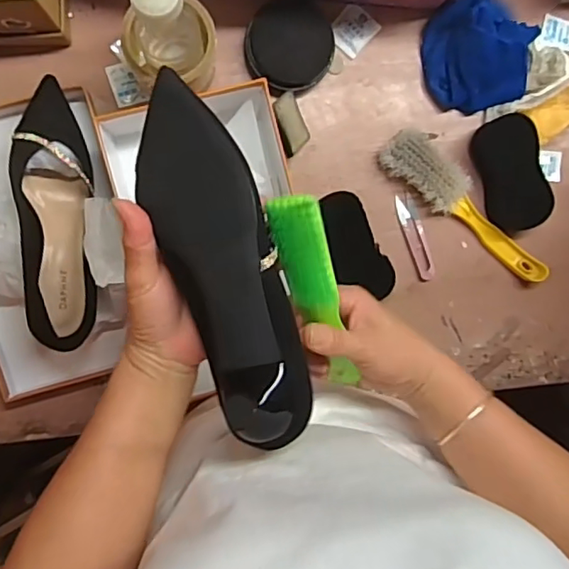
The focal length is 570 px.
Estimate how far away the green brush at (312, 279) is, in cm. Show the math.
Opposite edges: (290, 196), (334, 381)
True size parallel to the image plane ≈ 13.5 cm
Apparent size = √((334 - 290)² + (381 - 196)²) = 190 px
Distance from the camera = focal length · true size / apparent size = 570 · 13.5 / 190 = 40.5 cm
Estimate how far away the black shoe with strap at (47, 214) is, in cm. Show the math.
Opposite edges: (47, 74), (56, 350)
True size parallel to the image plane ≈ 27.3 cm
Apparent size = √((56 - 47)² + (350 - 74)²) = 276 px
Distance from the camera = focal length · true size / apparent size = 570 · 27.3 / 276 = 56.4 cm
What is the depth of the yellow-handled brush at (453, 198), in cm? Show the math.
Opposite edges: (391, 136), (538, 282)
True size parallel to the image plane ≈ 23.3 cm
Apparent size = √((538 - 391)² + (282 - 136)²) = 207 px
Distance from the camera = focal length · true size / apparent size = 570 · 23.3 / 207 = 64.2 cm
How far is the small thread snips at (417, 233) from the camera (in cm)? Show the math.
Opposite edges: (398, 195), (429, 281)
True size parallel to the image plane ≈ 10.4 cm
Apparent size = √((429 - 398)² + (281 - 195)²) = 91 px
Distance from the camera = focal length · true size / apparent size = 570 · 10.4 / 91 = 65.1 cm
